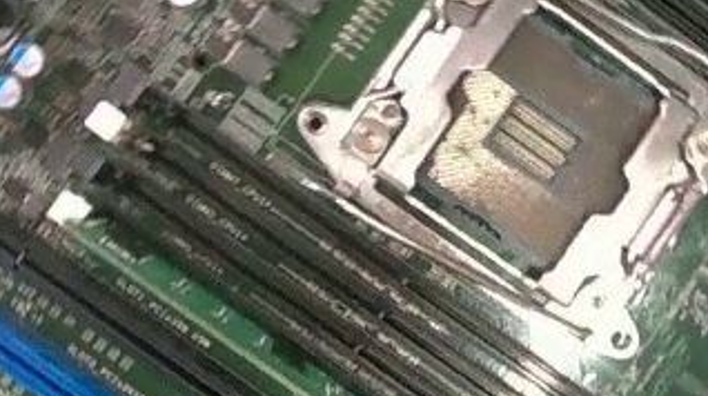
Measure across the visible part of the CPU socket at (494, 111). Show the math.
True size ≈ 8.5 cm
Opposite edges: (391, 50), (682, 224)
Apparent size = √((682 − 391)² + (224 − 50)²) = 339 px
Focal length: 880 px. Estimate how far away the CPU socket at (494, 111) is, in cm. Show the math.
Depth = focal length × true size / apparent size = 880 × 8.5 / 339 = 22.1 cm
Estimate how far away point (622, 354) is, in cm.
22.1
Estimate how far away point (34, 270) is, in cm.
20.9
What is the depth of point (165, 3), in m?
0.221
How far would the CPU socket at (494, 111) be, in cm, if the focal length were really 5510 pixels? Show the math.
Depth = focal length × true size / apparent size = 5510 × 8.5 / 339 = 138.2 cm
